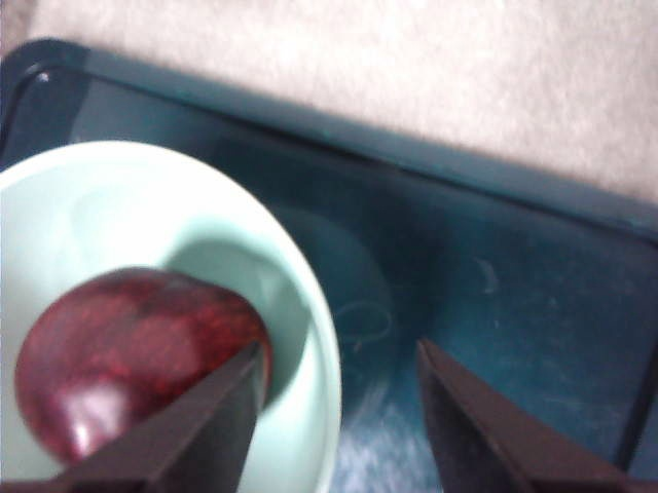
Question for the scene: gripper goes 5 cm ahead in its facing direction — is the teal bowl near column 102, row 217 still beyond it?
(A) Yes
(B) No
(B)
Vertically, in the gripper's view, how far is the teal bowl from the jaws' center line?
(A) 3.0 cm down
(B) 3.0 cm up
(B)
Current distance from fingertips to the black tray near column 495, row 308?
(A) 5.2 cm
(B) 2.4 cm
(A)
How far across, left or right, is the dark maroon plum from the jaws?
(A) 4.7 cm right
(B) 4.7 cm left
(B)
How much left-right adjustment before the fingers are lined up with the teal bowl?
(A) 7.0 cm right
(B) 7.0 cm left
(B)
